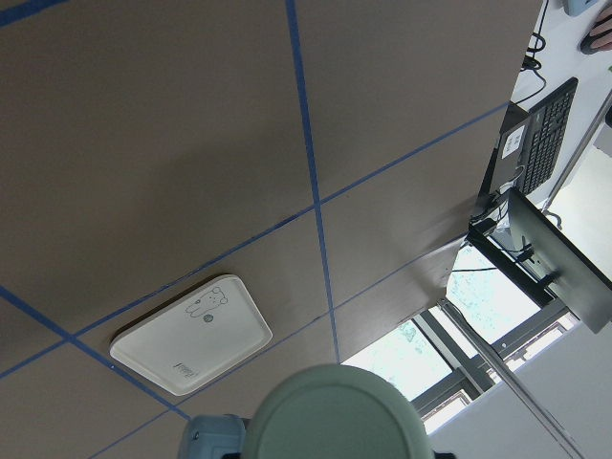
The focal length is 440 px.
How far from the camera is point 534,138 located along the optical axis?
1144 millimetres

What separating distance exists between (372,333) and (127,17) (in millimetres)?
1097

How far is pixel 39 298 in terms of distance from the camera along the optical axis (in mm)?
528

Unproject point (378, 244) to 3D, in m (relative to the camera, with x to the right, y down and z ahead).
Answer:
(0.147, 0.026, 0.901)

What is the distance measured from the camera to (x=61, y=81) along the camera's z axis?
0.372 meters

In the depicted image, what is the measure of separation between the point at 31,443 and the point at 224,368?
0.351 metres

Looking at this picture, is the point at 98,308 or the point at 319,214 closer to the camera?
the point at 98,308

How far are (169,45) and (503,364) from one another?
4.036ft

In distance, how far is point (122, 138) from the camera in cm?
43.8

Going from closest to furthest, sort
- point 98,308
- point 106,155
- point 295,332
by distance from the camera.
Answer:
point 106,155 → point 98,308 → point 295,332

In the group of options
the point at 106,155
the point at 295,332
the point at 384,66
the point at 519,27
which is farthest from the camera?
the point at 295,332

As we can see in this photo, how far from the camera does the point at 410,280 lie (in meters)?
1.154

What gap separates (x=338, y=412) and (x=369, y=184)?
0.556 m

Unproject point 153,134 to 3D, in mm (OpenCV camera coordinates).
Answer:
(-156, -99, 454)

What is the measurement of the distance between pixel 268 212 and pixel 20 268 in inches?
12.21

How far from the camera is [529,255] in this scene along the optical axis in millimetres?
1179

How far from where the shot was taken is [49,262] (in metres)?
0.498

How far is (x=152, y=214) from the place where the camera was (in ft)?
1.737

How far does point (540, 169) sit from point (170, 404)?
46.79 inches

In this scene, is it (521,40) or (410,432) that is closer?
(410,432)

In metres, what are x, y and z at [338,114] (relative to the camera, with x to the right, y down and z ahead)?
(0.042, -0.152, 0.576)

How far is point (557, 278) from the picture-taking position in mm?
1108
